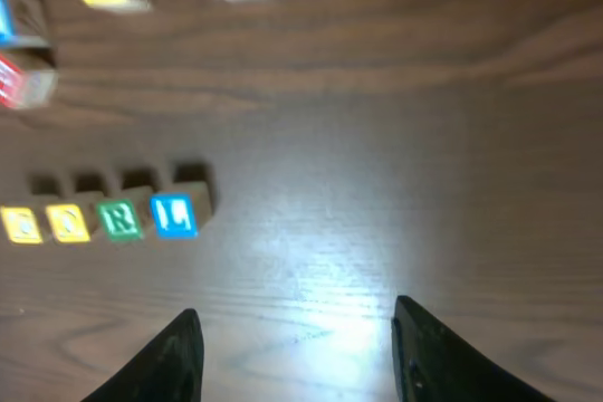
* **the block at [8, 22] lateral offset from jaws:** left by 7.0 inches
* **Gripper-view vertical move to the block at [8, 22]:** up
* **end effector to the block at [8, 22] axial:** 7.1 inches
